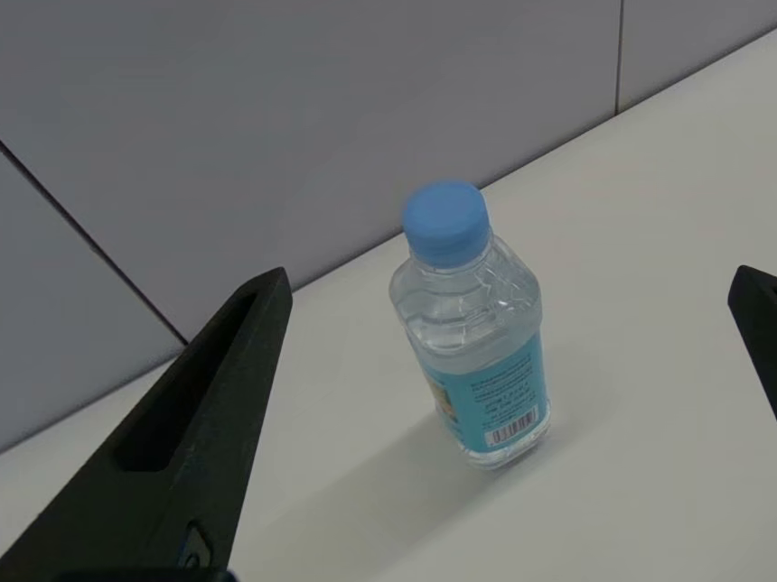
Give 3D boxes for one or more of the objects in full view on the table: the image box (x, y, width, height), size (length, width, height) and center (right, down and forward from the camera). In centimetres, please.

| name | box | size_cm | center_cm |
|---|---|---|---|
| clear plastic water bottle | [389, 181, 160, 287] | [5.8, 4.3, 17.8] | [4.6, 3.2, 28.0] |

